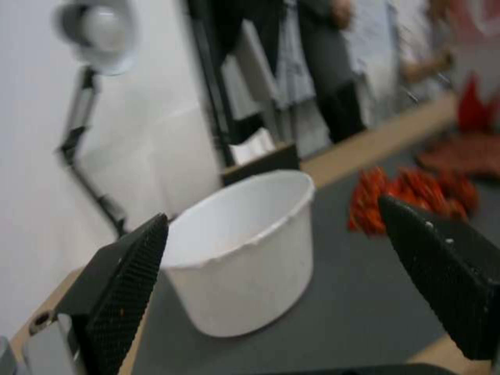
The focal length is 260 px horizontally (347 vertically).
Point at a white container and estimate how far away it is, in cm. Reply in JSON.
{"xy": [237, 262], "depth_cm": 27.0}
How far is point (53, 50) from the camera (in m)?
0.682
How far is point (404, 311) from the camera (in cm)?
25.0
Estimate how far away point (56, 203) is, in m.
0.741
